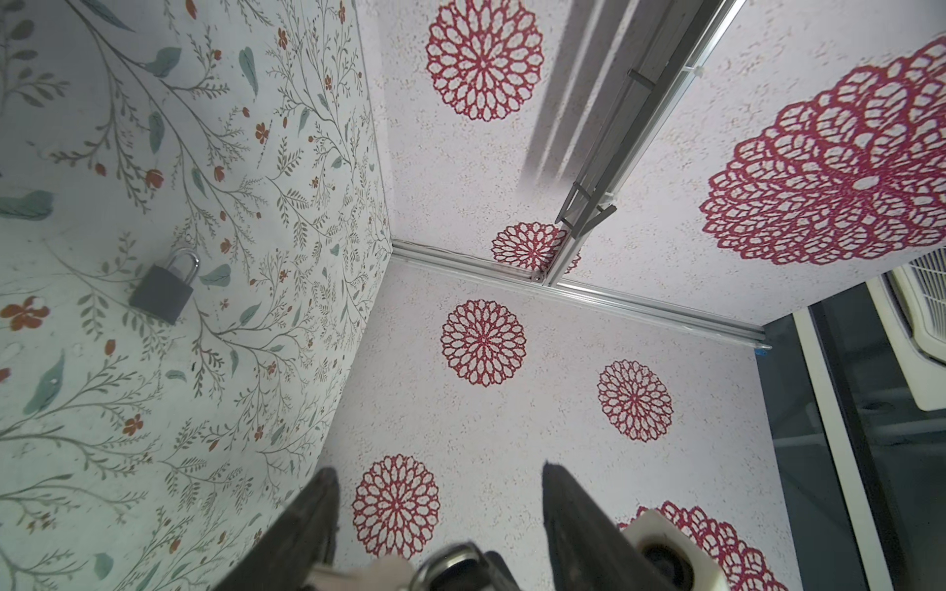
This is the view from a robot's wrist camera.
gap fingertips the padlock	237 millimeters
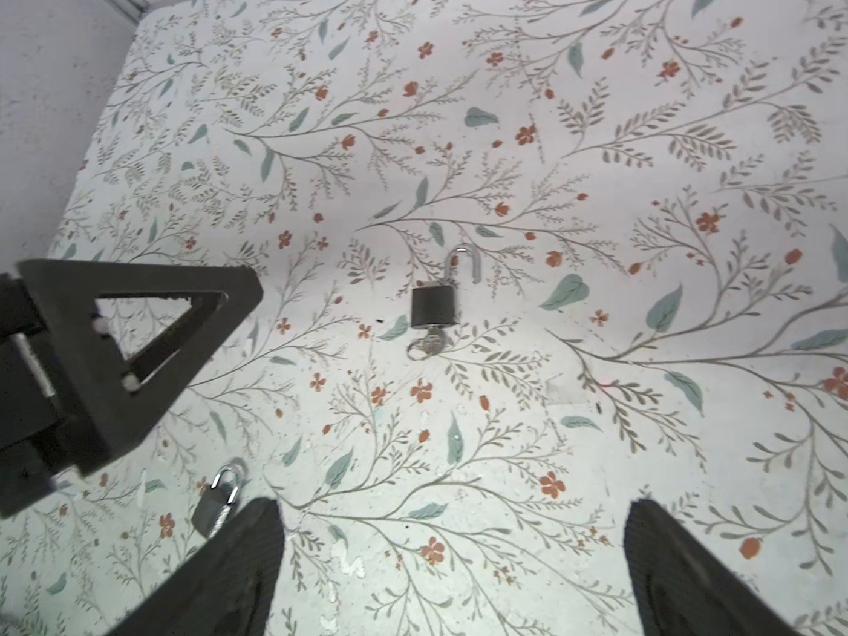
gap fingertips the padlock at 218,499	310 millimeters
